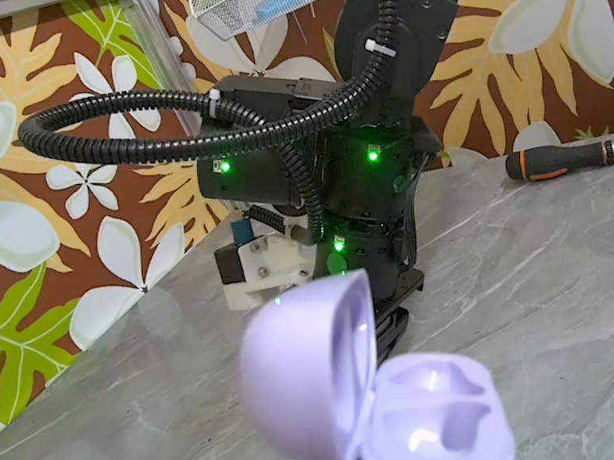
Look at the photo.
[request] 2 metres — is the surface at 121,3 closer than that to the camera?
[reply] yes
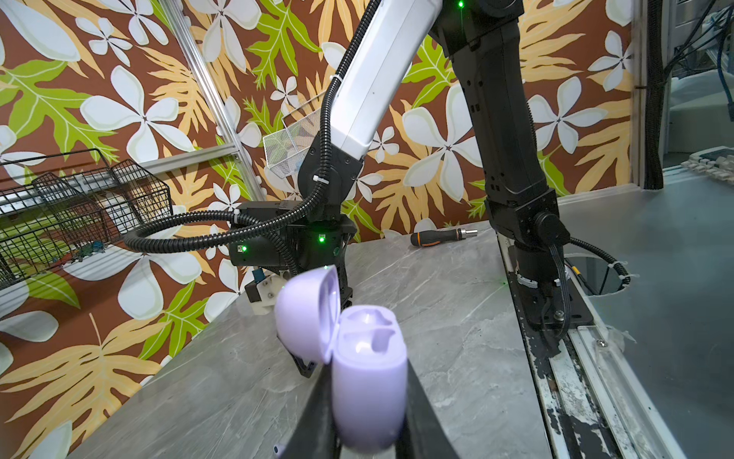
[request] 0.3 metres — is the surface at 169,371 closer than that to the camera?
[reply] no
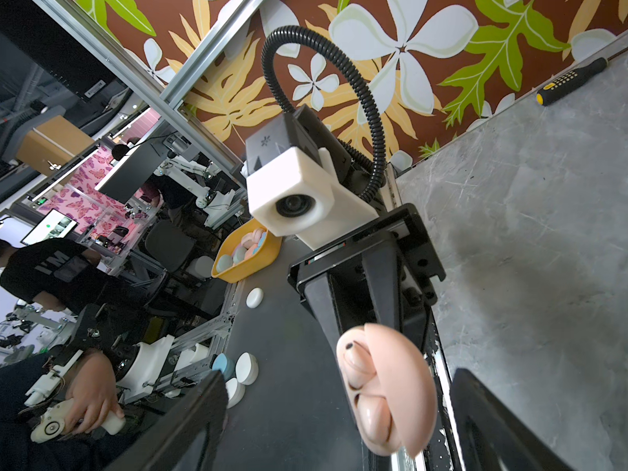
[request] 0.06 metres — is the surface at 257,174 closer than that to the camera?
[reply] no
